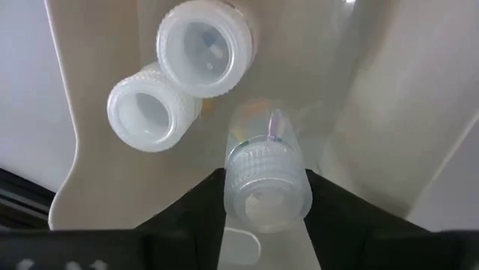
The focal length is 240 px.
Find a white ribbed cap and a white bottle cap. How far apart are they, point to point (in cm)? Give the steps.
White ribbed cap: at (153, 112), depth ~ 10.3 cm
White bottle cap: at (195, 52), depth ~ 8.9 cm
Gap in the image plane ~ 2.9 cm
Depth gap = 10.3 - 8.9 = 1.4 cm
Straight-line distance = sqrt(gap in the image plane**2 + depth gap**2) = sqrt(2.9**2 + 1.4**2) = 3.2 cm
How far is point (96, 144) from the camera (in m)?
0.120
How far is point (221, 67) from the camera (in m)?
0.092
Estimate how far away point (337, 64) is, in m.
0.139
